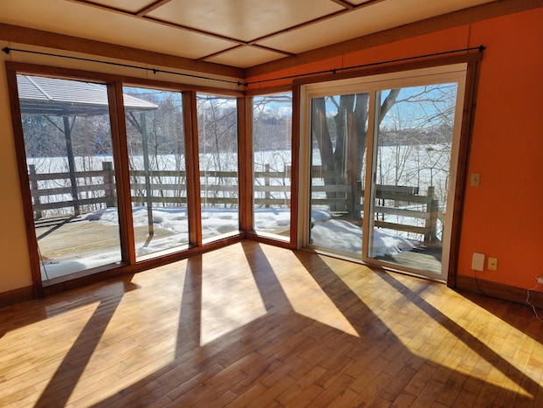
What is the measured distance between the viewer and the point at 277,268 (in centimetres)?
402

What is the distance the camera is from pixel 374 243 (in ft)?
13.4

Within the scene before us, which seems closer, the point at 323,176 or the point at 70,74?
the point at 70,74

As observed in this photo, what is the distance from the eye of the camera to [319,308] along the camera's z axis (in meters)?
3.03

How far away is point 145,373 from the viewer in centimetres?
219

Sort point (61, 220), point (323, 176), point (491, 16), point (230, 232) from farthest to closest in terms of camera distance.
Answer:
point (230, 232) → point (323, 176) → point (61, 220) → point (491, 16)

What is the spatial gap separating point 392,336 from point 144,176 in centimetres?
317

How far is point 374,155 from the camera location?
3.89 m

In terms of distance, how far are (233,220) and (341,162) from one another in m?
1.97

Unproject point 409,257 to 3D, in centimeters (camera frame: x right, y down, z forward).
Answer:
(155, 60, 383)

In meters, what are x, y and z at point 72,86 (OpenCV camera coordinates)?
(-2.02, -1.19, 3.49)

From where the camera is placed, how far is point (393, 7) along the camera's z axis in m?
2.79

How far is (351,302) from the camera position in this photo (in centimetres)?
312

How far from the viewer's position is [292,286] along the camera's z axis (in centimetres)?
350

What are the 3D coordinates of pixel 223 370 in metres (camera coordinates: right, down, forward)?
(-0.31, 1.07, 2.20)

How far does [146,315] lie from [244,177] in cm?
275

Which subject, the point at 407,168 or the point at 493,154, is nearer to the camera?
the point at 493,154

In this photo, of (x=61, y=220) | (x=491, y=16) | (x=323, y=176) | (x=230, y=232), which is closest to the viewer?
(x=491, y=16)

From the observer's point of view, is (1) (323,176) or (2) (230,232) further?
(2) (230,232)

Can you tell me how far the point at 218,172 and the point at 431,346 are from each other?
11.5ft

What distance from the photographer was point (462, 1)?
2.77 m

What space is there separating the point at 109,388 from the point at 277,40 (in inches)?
134

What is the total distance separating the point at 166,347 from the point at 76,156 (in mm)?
2270
